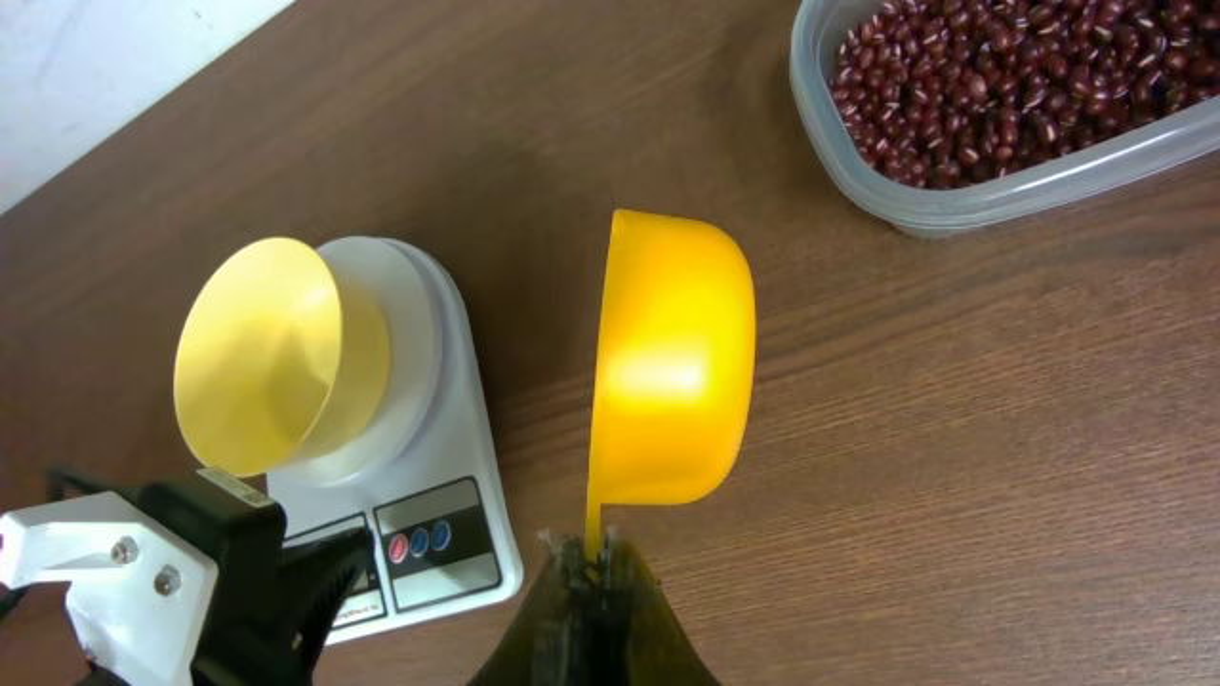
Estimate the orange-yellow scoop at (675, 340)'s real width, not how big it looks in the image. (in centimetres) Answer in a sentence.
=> The orange-yellow scoop at (675, 340) is roughly 2.5 cm across.
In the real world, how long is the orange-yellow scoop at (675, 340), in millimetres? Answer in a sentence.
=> The longest measurement of the orange-yellow scoop at (675, 340) is around 47 mm.
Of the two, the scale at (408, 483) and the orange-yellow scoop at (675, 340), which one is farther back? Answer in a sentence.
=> Depth comparison of the scale at (408, 483) and the orange-yellow scoop at (675, 340): the farther is the scale.
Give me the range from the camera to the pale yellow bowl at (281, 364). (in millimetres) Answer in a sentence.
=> The estimated depth of the pale yellow bowl at (281, 364) from the camera is 351 mm.
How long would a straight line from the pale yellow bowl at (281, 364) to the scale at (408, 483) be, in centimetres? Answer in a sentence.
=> The scale at (408, 483) lies at a distance from the pale yellow bowl at (281, 364) of about 10.6 cm.
